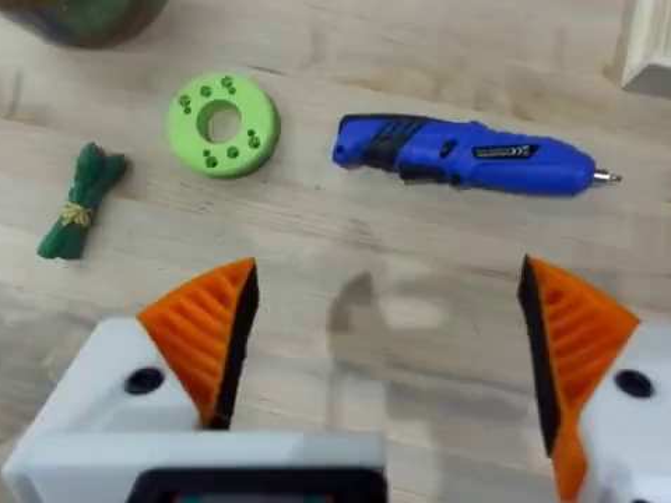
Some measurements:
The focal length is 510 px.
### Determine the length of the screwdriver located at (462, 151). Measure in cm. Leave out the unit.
20.6

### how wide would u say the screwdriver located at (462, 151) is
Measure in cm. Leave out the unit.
5.0

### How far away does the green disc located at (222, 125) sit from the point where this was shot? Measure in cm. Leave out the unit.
43.8

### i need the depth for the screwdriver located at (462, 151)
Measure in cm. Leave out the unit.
38.9

